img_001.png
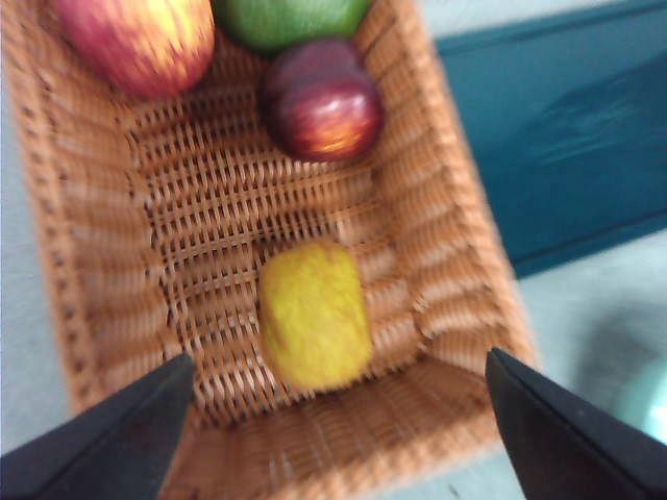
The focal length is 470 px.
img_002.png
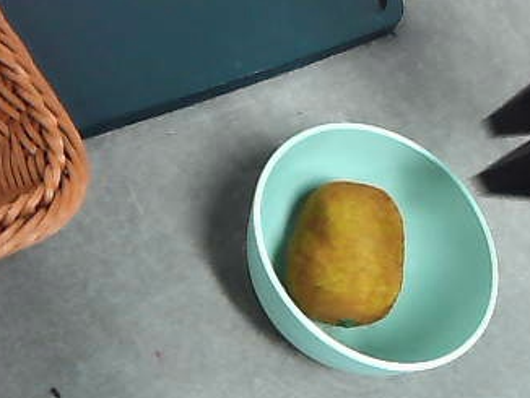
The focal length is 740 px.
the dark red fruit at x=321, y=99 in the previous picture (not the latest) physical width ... 6 cm.
